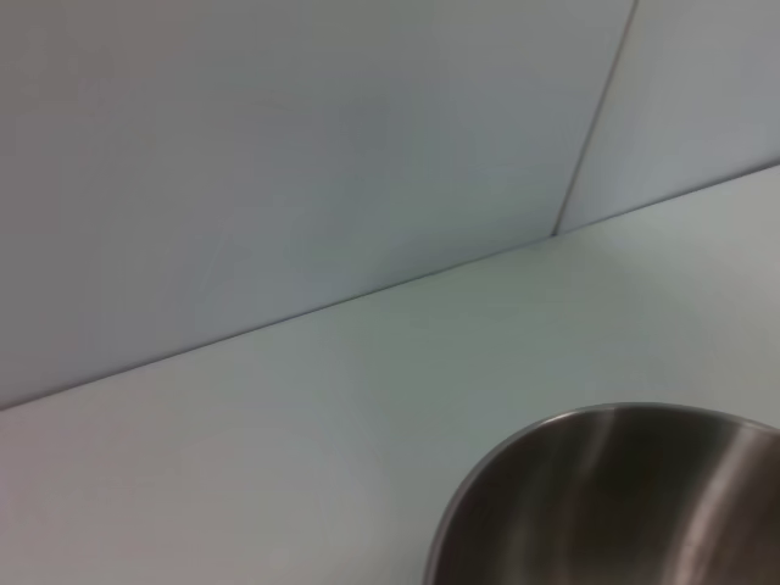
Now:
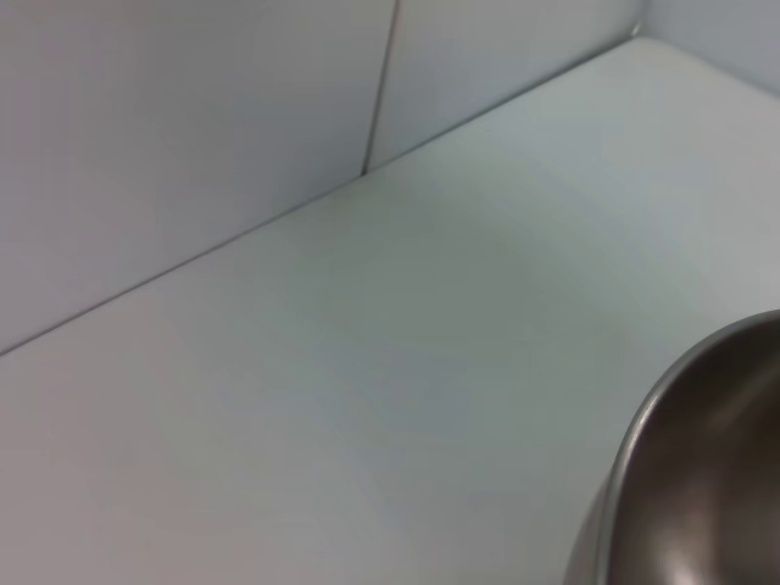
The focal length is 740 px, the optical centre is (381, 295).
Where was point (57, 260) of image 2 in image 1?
[337, 243]
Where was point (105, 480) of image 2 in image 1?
[356, 404]
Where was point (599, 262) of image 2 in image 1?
[772, 313]
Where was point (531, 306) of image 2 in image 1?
[706, 338]
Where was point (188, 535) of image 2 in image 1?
[416, 450]
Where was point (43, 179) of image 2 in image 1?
[344, 179]
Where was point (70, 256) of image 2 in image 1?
[345, 242]
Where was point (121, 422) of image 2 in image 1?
[367, 368]
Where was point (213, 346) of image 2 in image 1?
[435, 329]
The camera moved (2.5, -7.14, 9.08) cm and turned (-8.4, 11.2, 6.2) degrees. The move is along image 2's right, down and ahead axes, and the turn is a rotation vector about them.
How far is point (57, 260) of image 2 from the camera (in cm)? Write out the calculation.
Same point in image 1: (337, 243)
Lens distortion: small
Corrected for the turn = (337, 243) rotated by (8.4, -11.2, -6.2) degrees = (174, 142)
Parallax in y = 142 - 260 = -118 px
Pixels from centre = 142 - 295 = -153 px
Depth = (focal length * move down - pixels from centre * move ahead) / parallax = (740 * (-7.14) - (-153) * 9.08) / (-118) = (-5283.6 - (-1389.24)) / (-118) = -3894.36 / (-118) = 33.0 cm
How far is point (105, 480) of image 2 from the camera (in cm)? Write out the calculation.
Same point in image 1: (356, 404)
Lens distortion: small
Corrected for the turn = (356, 404) rotated by (8.4, -11.2, -6.2) degrees = (216, 306)
Parallax in y = 306 - 480 = -174 px
Pixels from centre = 306 - 295 = 11 px
Depth = (focal length * move down - pixels from centre * move ahead) / parallax = (740 * (-7.14) - 11 * 9.08) / (-174) = (-5283.6 - 99.88) / (-174) = -5383.48 / (-174) = 30.9 cm
